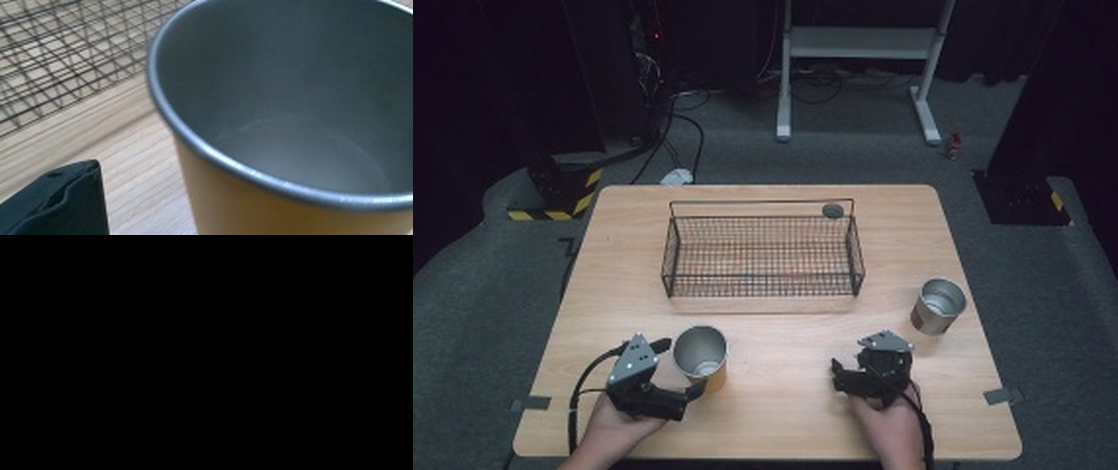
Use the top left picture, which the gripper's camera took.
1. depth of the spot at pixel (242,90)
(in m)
0.132
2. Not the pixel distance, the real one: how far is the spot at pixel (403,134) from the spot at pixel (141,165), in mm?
143
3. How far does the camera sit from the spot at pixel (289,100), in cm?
13.8
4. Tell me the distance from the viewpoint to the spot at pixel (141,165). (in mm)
214
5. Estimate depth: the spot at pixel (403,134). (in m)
0.113
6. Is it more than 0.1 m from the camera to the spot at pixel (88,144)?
yes
